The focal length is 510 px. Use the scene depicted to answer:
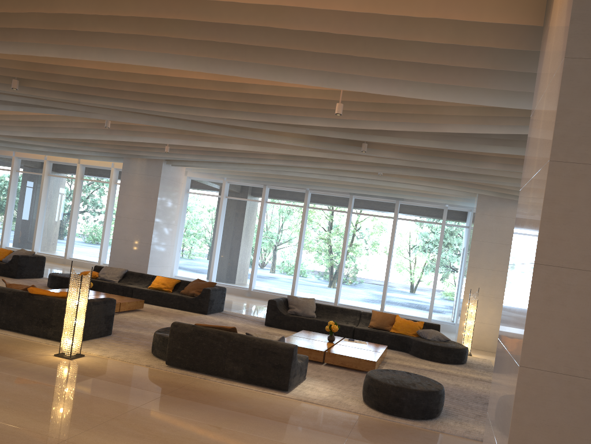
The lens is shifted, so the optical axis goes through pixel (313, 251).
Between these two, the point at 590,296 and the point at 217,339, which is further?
the point at 217,339

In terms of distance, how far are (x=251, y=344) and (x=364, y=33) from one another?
12.1 feet

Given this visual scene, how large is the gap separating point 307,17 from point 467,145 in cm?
362

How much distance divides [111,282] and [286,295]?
5.58m

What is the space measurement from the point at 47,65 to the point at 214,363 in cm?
499

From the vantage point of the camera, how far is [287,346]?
242 inches

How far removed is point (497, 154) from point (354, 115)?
108 inches

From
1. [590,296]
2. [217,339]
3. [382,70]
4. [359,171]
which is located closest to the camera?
[590,296]

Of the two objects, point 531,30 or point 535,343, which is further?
point 531,30

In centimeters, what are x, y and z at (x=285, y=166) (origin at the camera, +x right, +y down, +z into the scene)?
(-64, -200, 1209)

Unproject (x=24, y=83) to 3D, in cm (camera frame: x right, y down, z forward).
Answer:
(-438, -255, 777)

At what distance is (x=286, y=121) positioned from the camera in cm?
739

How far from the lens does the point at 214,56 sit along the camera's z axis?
532 cm

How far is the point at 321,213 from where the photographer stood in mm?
15666

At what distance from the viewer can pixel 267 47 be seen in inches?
208

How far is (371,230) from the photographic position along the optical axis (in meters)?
15.3

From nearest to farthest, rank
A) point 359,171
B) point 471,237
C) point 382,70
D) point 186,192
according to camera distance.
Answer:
point 382,70 < point 359,171 < point 471,237 < point 186,192

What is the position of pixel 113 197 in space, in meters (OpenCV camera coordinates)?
(-6.81, -1.85, 17.50)

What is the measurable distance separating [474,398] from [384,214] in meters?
8.58

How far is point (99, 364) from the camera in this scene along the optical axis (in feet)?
20.5

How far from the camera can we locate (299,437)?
4813 mm

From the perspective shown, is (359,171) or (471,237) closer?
(359,171)

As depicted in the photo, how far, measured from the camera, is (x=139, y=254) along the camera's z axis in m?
14.2
